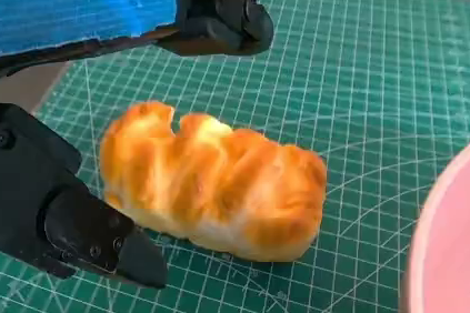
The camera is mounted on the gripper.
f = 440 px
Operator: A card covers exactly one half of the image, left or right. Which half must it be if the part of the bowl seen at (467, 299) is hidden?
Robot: Right.
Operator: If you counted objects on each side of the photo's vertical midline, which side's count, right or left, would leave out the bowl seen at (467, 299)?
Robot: Left.
